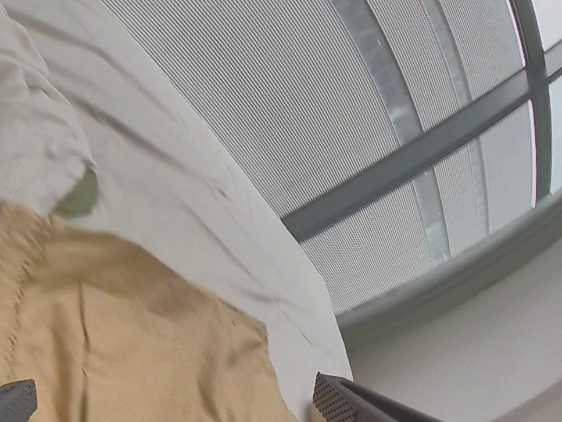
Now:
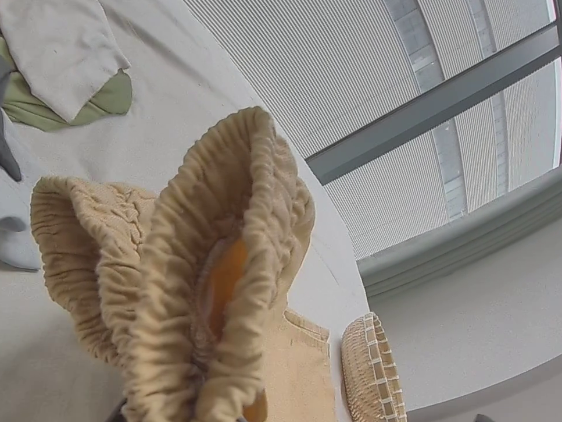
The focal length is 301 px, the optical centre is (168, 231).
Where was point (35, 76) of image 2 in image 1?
[2, 193]
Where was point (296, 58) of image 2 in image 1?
[274, 121]
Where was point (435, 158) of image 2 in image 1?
[415, 205]
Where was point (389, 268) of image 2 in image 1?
[372, 319]
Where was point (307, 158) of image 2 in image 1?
[284, 217]
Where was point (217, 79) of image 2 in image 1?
[189, 156]
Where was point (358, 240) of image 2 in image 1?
[338, 294]
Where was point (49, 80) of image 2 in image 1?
[15, 195]
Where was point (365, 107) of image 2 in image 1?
[342, 165]
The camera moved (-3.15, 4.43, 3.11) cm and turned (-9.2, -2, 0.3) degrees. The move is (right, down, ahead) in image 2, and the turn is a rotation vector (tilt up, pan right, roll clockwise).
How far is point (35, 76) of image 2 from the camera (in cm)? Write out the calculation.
Same point in image 1: (2, 193)
Lens distortion: too large to triangulate
Depth ≈ 18.8 cm
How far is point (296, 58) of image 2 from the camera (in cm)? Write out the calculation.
Same point in image 1: (274, 121)
Lens distortion: too large to triangulate
Depth ≈ 104.7 cm
